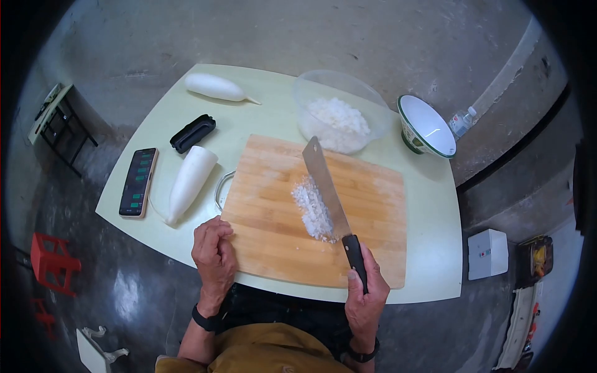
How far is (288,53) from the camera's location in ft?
1.538

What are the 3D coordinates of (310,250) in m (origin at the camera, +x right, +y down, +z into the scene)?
(0.024, 0.108, 0.316)

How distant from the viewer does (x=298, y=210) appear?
34.1 centimetres

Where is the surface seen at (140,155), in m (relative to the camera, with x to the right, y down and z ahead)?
(-0.368, -0.075, 0.334)

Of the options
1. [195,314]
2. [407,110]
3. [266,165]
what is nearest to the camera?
[195,314]

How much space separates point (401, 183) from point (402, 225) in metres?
0.106

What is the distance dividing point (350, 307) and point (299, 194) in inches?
8.39

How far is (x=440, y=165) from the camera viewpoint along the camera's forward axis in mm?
505

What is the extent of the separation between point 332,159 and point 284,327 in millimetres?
395

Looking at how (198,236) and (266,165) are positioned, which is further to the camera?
(266,165)

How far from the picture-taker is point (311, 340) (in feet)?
1.095

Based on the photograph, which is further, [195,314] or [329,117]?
[329,117]

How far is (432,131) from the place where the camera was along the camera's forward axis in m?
0.498

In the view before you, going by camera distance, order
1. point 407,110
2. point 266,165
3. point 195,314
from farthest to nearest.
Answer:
point 407,110
point 266,165
point 195,314

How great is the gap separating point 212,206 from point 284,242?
15.0 cm

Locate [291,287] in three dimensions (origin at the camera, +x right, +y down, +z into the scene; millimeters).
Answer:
(-9, 171, 296)

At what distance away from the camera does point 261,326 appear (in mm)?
344

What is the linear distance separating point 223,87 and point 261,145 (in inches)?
8.43

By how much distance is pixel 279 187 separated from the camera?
35.6 cm

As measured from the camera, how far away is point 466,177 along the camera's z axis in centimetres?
65.3

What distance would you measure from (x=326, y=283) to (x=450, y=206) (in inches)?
17.76

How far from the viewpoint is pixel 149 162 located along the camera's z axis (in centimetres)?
32.9

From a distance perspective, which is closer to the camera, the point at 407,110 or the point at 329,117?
the point at 329,117
